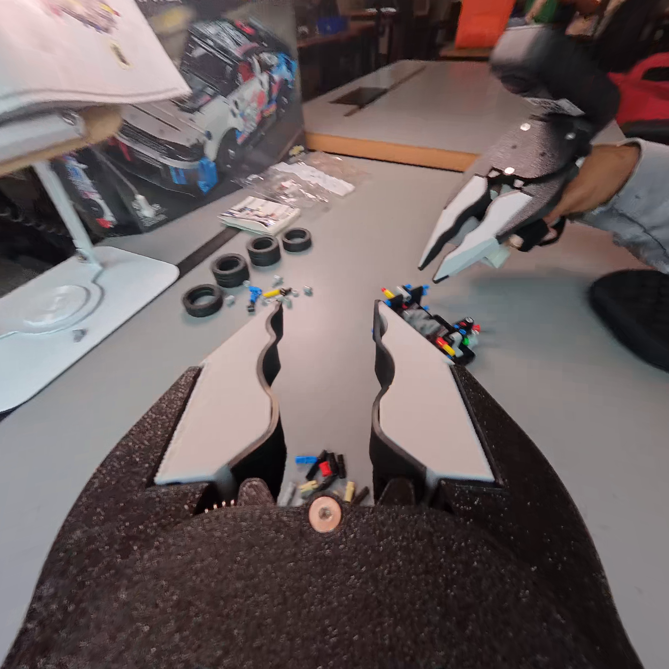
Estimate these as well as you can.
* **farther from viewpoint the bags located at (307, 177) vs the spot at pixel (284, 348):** the bags located at (307, 177)
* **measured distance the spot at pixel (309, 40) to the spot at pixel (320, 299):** 3147mm
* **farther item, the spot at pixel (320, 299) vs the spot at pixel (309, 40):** the spot at pixel (309, 40)
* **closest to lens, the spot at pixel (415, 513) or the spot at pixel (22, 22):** the spot at pixel (415, 513)
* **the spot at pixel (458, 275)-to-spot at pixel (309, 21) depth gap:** 2096mm
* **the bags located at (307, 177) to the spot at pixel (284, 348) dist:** 381mm
